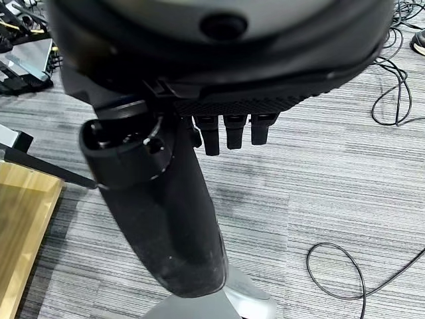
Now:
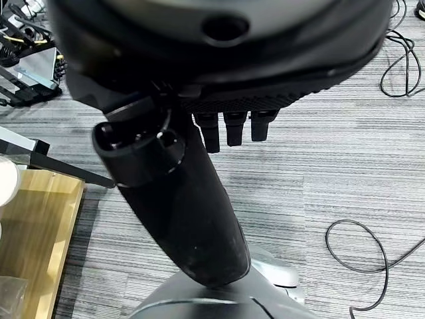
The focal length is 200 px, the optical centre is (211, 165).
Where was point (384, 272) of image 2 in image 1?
[361, 299]
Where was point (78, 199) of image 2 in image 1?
[54, 199]
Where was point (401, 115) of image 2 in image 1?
[389, 143]
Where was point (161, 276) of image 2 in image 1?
[134, 287]
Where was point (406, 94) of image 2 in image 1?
[395, 123]
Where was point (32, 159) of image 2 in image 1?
[9, 155]
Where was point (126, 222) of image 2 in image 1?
[104, 227]
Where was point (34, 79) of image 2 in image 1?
[25, 69]
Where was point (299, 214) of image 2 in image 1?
[282, 233]
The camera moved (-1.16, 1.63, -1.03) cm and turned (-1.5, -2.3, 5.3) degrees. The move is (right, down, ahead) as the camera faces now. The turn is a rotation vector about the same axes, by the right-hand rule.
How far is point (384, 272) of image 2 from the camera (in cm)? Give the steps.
Same point in image 1: (361, 299)
Lens distortion: small
With the camera's turn undone = (361, 299) rotated by (1.5, 2.3, -5.3) degrees = (383, 281)
Shift in y = 281 - 272 = 9 px, too small to triangulate
Depth ≈ 46.2 cm
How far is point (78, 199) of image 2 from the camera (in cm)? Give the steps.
Same point in image 1: (54, 199)
Lens distortion: small
With the camera's turn undone = (54, 199) rotated by (1.5, 2.3, -5.3) degrees = (71, 206)
Shift in x = 71 - 78 = -7 px, too small to triangulate
Depth ≈ 56.8 cm
